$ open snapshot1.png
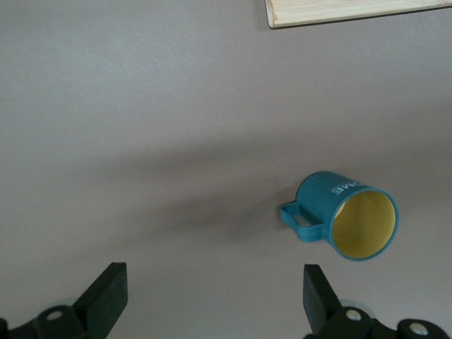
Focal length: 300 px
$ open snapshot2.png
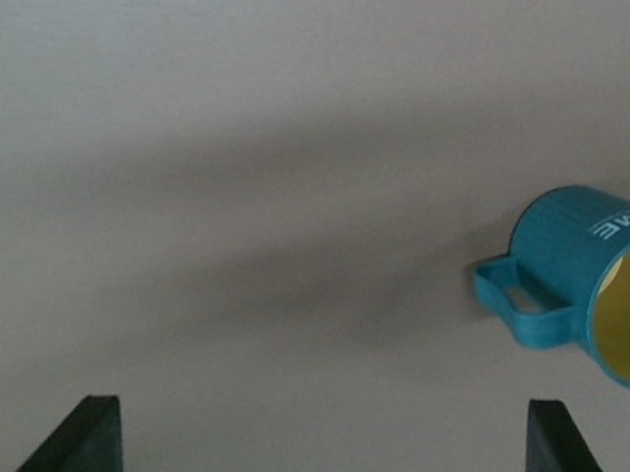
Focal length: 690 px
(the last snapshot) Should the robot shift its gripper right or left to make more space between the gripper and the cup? Left
